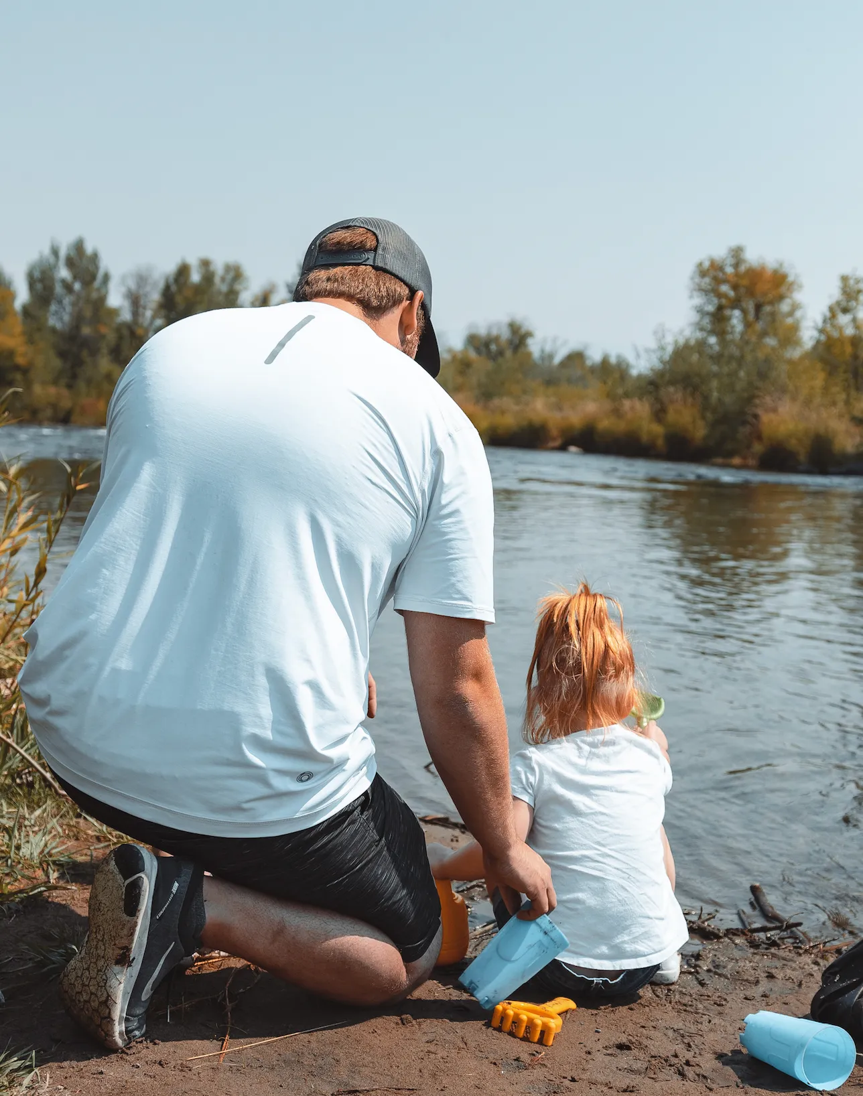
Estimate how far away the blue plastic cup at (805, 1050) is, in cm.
202.3
